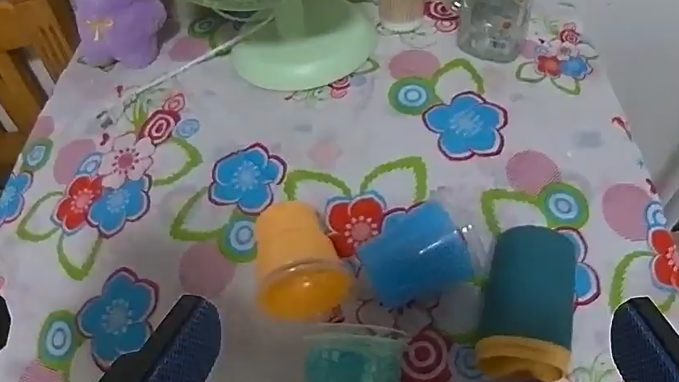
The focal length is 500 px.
the orange cup at (303, 279) len = 9.2 centimeters.
the purple plush rabbit at (119, 12) z-depth = 50.9 centimeters.
the orange cup at (303, 279) depth value = 35.0 centimeters.
